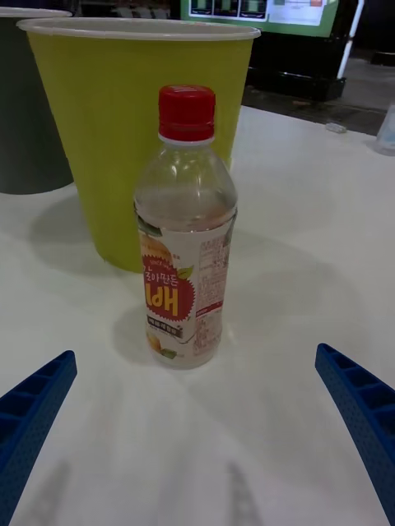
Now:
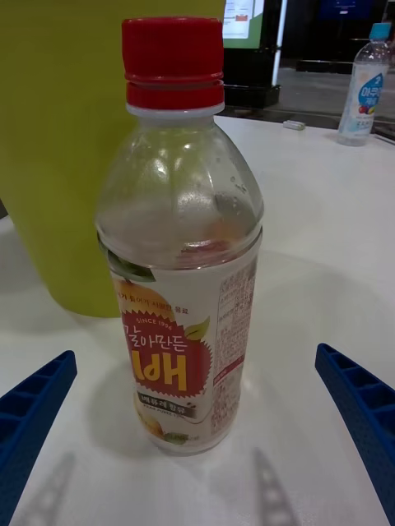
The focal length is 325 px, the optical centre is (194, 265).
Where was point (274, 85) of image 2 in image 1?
[339, 77]
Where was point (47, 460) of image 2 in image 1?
[81, 354]
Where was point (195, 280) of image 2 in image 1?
[186, 239]
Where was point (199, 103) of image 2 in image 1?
[198, 137]
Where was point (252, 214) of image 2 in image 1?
[226, 204]
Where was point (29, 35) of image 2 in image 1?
[109, 71]
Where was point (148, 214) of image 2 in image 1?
[163, 197]
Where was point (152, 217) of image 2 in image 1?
[165, 198]
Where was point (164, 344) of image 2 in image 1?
[165, 280]
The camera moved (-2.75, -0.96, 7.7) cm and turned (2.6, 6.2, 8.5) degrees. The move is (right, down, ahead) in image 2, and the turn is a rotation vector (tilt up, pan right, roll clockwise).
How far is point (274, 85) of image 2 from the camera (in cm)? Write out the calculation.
Same point in image 1: (339, 77)
Lens distortion: too large to triangulate
Estimated depth ≈ 442.9 cm
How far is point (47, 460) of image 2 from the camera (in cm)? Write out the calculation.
Same point in image 1: (81, 354)
Lens distortion: too large to triangulate
Estimated depth ≈ 19.1 cm
